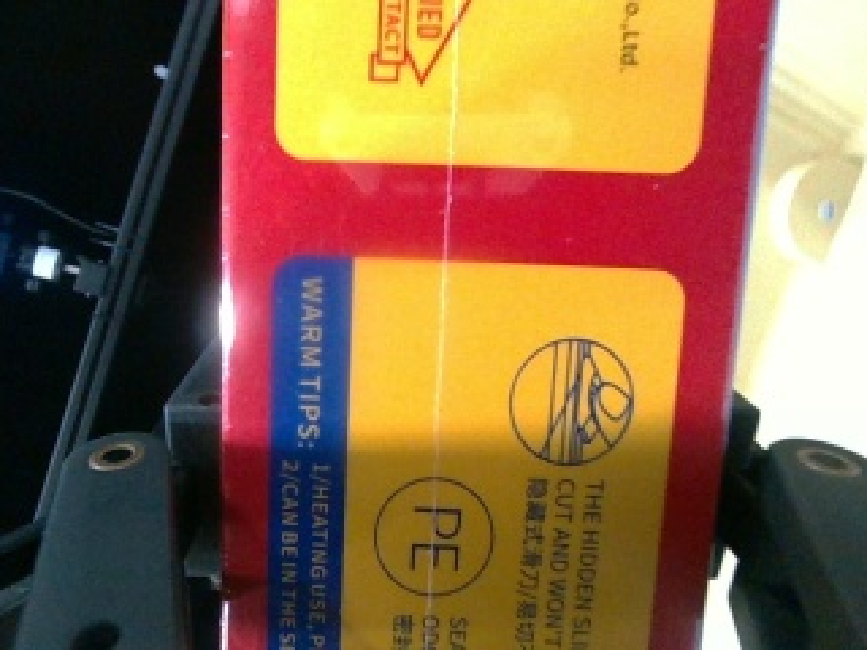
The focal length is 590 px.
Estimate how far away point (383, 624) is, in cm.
7.4
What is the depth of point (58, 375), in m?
0.873
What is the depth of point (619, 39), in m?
0.061
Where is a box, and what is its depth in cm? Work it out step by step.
Location: (486, 180)
Edge pixels: (223, 325), (735, 325)
Apparent span = 735 − 223 = 512 px
Physical span ≈ 5.9 cm
Distance = focal length × physical span / apparent span = 590 × 5.9 / 512 = 6.8 cm
